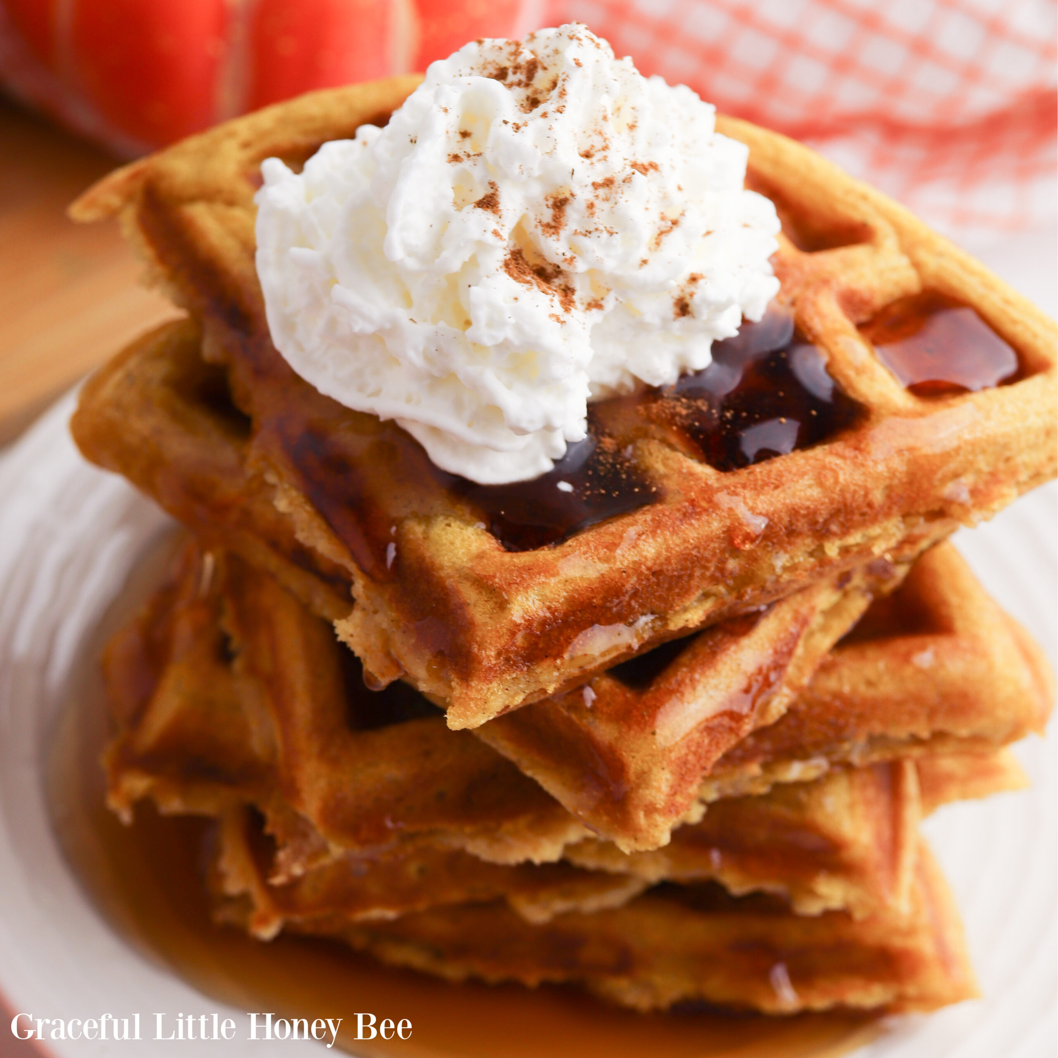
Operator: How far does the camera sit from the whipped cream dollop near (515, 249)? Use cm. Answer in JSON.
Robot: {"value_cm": 23.8}
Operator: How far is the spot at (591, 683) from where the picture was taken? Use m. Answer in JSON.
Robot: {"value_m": 0.247}
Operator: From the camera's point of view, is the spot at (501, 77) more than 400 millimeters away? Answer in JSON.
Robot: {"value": false}
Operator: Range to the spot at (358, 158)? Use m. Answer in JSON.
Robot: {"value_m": 0.250}
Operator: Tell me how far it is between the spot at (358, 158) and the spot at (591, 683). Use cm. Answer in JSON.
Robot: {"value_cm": 7.6}
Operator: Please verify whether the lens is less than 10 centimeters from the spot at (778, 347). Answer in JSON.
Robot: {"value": false}
